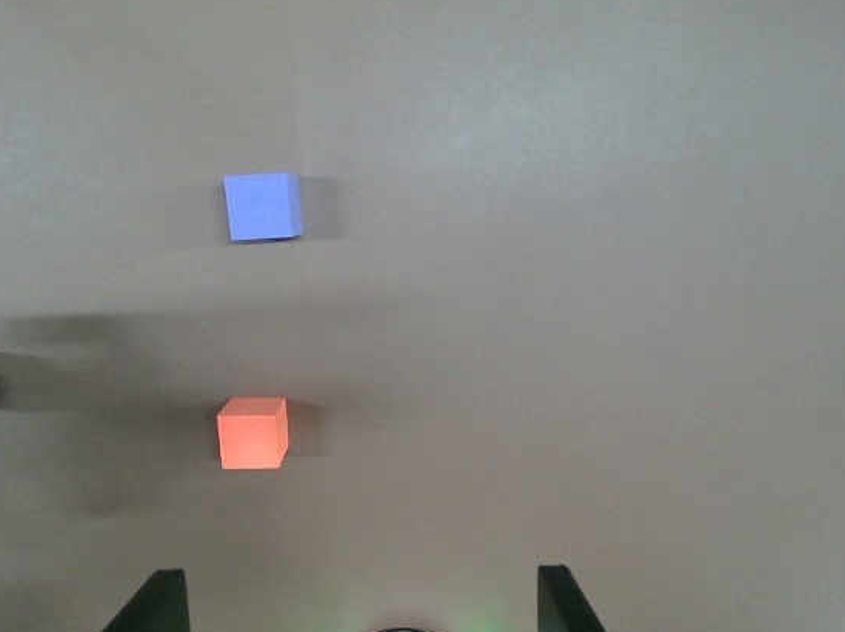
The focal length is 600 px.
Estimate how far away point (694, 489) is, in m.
0.703
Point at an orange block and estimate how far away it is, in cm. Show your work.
Pixel: (253, 426)
Edges: (252, 399), (252, 468)
Size in the image = 468 - 399 = 69 px
Real size ~ 7.6 cm
Depth = focal length * real size / size in the image = 600 * 7.6 / 69 = 66.1 cm
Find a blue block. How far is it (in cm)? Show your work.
Pixel: (263, 200)
Edges: (228, 209), (298, 204)
Size in the image = sqrt((298 - 228)**2 + (209 - 204)**2) = 70 px
Real size ~ 6.7 cm
Depth = focal length * real size / size in the image = 600 * 6.7 / 70 = 57.4 cm
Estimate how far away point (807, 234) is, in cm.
62.2
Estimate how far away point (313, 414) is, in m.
0.684
